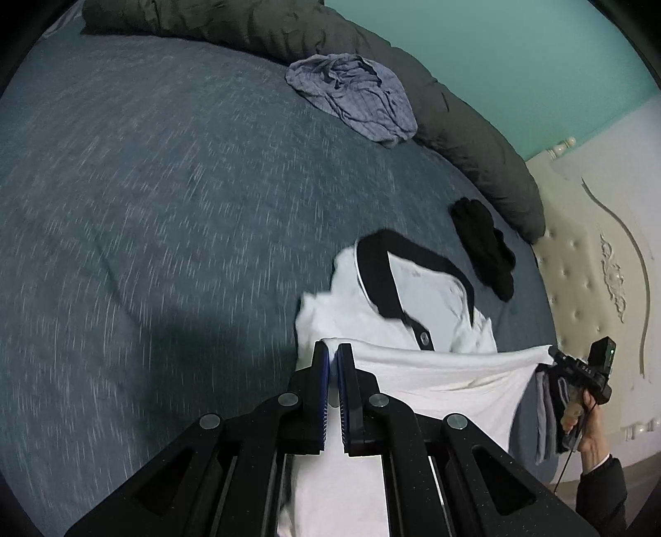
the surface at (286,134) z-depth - 30.5 centimetres
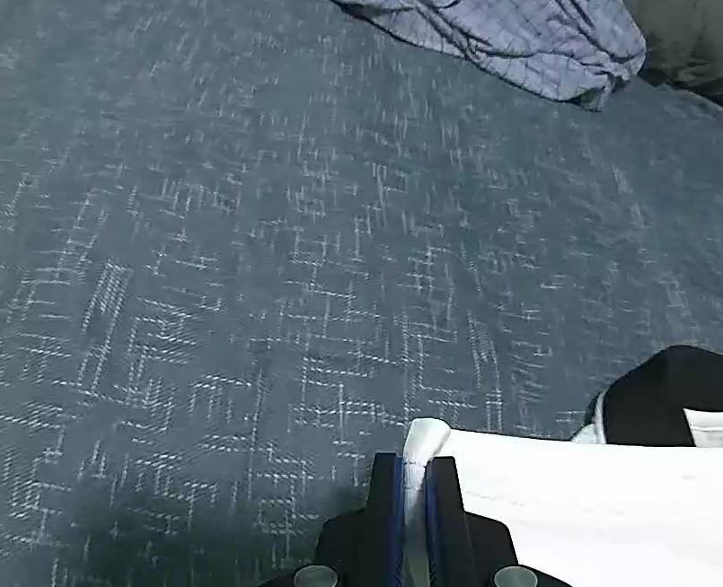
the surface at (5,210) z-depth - 18.1 centimetres
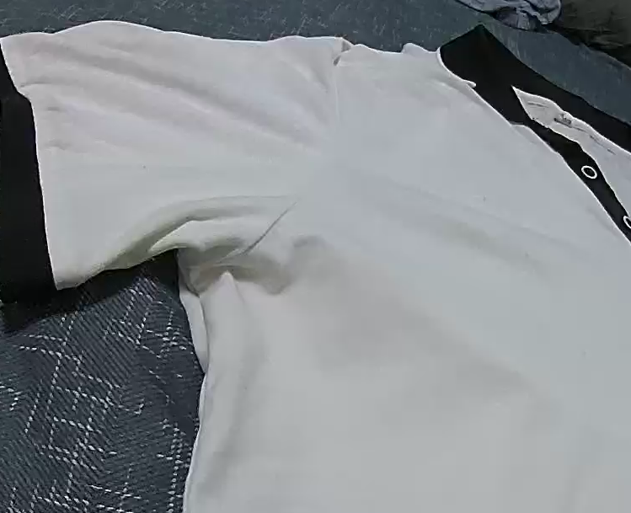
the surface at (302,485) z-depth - 11.8 centimetres
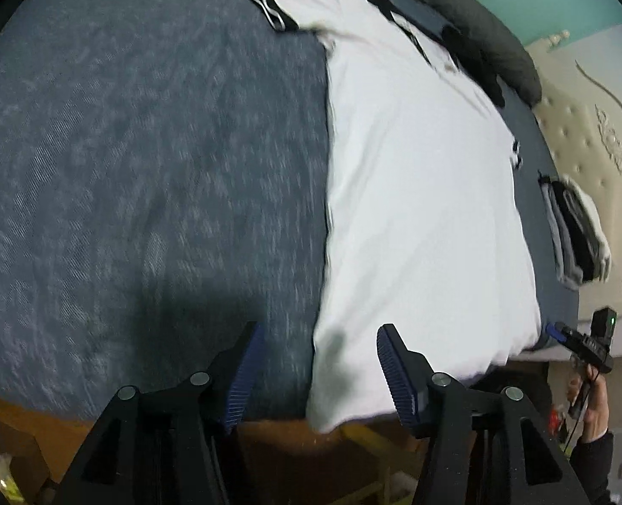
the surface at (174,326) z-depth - 12.7 centimetres
